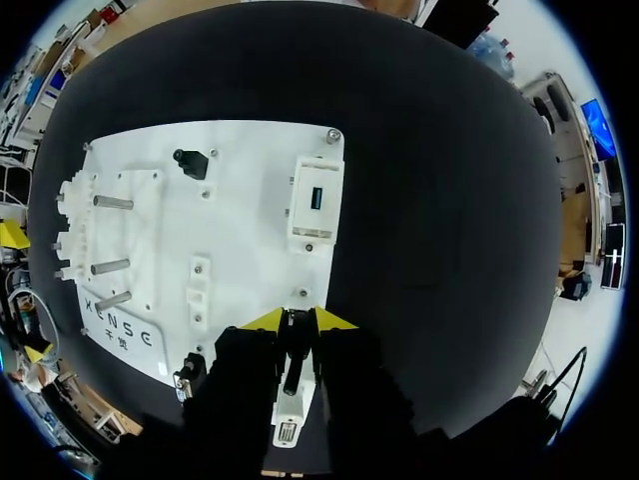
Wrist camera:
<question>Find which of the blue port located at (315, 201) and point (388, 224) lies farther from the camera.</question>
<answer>point (388, 224)</answer>
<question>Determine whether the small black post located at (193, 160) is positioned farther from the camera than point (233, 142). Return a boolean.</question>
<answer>false</answer>
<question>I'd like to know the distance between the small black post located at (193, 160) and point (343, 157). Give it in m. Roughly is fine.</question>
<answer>0.10 m</answer>
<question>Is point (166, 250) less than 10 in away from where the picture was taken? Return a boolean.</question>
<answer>true</answer>
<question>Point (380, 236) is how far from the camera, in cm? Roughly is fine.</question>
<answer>15 cm</answer>
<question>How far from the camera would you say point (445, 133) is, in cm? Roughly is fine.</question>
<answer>15 cm</answer>
